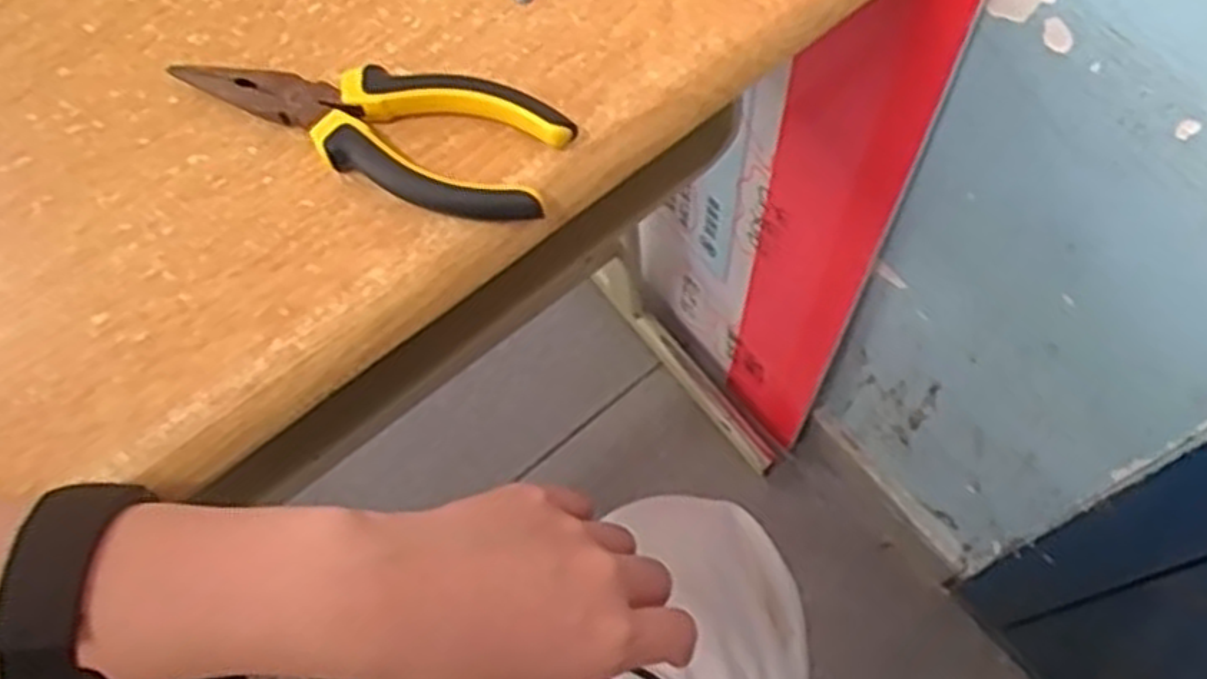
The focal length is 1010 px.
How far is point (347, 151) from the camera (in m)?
0.37
